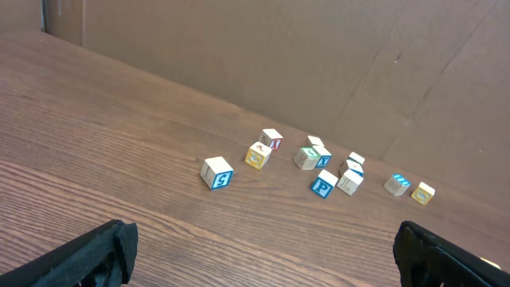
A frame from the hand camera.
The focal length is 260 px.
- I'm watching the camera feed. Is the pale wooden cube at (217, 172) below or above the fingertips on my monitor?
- Above.
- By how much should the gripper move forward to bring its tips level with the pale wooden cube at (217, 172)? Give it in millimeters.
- 219 millimeters.
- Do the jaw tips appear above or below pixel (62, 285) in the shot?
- Above.
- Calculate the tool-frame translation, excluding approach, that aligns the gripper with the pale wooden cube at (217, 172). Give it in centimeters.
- Left by 5.0 centimeters, then down by 11.1 centimeters.
